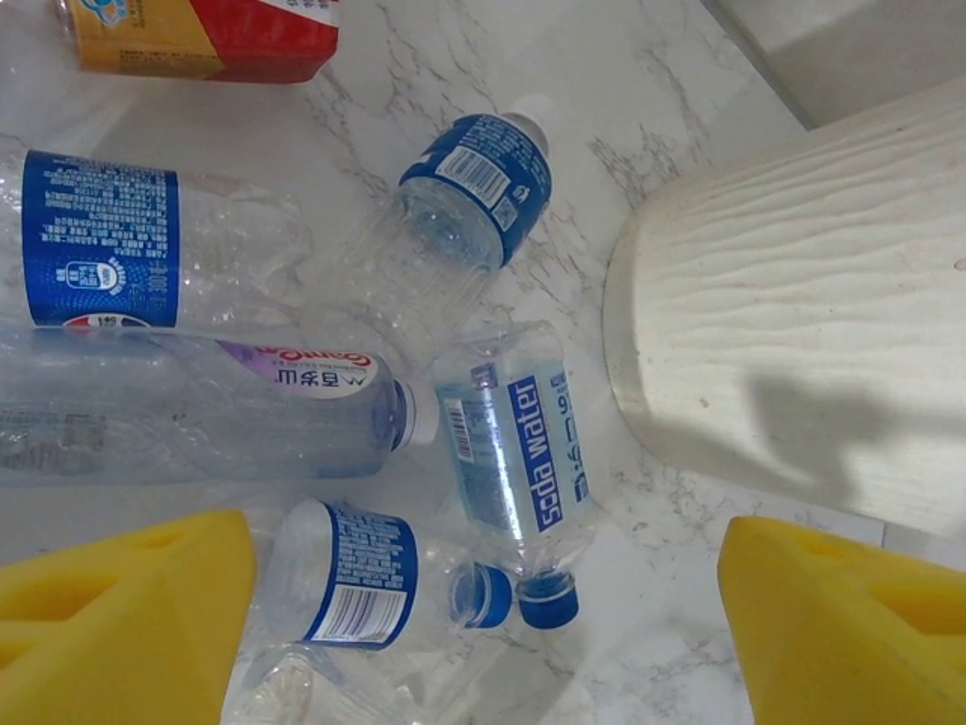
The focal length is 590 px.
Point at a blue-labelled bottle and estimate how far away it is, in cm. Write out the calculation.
Position in the image: (501, 384)
Edges: (460, 491), (583, 467)
Size in the image = sqrt((583 - 460)^2 + (491 - 467)^2) = 125 px
Actual size: about 6.3 cm
Distance from the camera = focal length * actual size / size in the image = 590 * 6.3 / 125 = 29.7 cm
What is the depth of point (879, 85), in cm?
52.2
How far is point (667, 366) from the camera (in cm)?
34.8
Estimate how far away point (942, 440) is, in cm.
23.5
